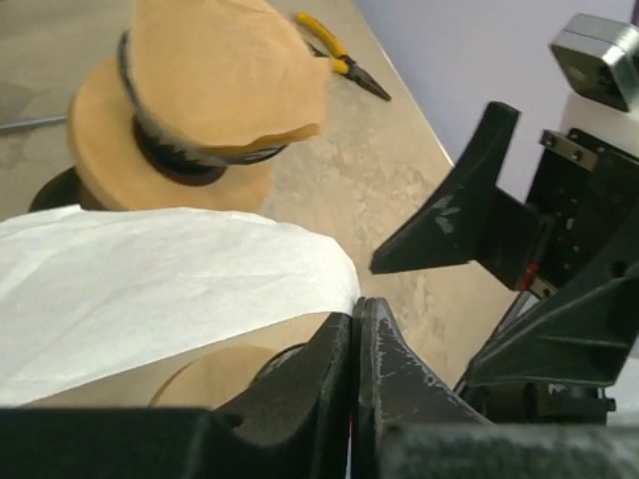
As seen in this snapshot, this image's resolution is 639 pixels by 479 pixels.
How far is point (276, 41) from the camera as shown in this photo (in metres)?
0.309

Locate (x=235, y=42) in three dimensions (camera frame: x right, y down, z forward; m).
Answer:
(-0.042, -0.102, 0.296)

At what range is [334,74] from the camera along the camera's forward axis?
0.703 metres

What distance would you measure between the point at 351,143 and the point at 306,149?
0.078 m

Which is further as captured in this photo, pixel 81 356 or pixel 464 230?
pixel 464 230

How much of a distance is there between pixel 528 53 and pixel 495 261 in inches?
19.62

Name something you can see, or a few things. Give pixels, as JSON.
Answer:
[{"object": "white coffee filter", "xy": [89, 289]}]

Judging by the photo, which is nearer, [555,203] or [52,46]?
[555,203]

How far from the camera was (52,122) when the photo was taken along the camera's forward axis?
453 millimetres

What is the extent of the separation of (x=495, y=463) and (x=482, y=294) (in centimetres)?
72.8

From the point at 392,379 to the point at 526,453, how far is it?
0.060 meters

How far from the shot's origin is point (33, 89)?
45.8 centimetres

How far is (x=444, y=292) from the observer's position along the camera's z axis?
680 millimetres

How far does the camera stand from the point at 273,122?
0.898 ft

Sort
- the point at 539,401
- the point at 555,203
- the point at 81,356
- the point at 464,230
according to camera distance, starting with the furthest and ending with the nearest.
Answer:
the point at 539,401 → the point at 464,230 → the point at 555,203 → the point at 81,356

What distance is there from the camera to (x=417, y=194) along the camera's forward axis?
72.3 centimetres

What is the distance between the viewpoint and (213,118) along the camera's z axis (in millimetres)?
259

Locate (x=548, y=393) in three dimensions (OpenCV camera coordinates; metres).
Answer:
(0.242, 0.164, 0.579)
